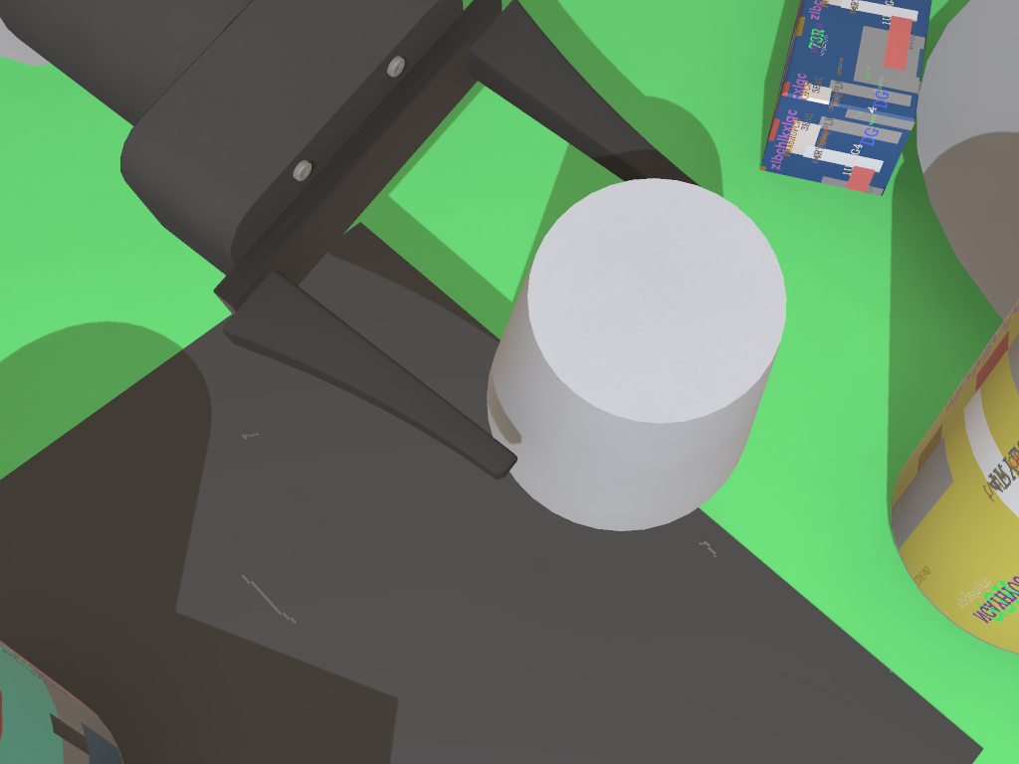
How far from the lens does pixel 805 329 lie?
353mm

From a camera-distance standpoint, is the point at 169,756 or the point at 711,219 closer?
the point at 711,219

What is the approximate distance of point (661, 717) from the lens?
0.939 feet

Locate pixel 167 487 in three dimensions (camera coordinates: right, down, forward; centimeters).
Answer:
(-10.4, 3.2, 32.3)

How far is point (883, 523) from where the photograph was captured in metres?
0.316

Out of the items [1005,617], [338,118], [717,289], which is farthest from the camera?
[1005,617]

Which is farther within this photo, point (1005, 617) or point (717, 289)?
point (1005, 617)

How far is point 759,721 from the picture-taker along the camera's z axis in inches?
11.25

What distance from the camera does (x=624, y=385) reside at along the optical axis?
20.7 centimetres

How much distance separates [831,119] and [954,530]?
15.4 cm

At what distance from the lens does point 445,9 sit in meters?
0.255

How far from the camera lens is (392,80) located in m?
0.256

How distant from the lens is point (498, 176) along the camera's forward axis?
38.8 centimetres

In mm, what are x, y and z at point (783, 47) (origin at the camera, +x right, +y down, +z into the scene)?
(110, -134, 424)

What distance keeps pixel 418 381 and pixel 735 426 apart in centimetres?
7.3

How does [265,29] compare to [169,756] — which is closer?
[265,29]

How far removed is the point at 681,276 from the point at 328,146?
0.092 metres

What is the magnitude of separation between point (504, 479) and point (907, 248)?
16.7cm

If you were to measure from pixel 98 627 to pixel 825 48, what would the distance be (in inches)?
11.84

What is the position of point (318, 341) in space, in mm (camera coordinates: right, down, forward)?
(-45, -9, 248)

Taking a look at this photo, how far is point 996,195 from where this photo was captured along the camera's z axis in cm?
36.6

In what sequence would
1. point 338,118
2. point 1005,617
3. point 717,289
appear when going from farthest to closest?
point 1005,617, point 338,118, point 717,289
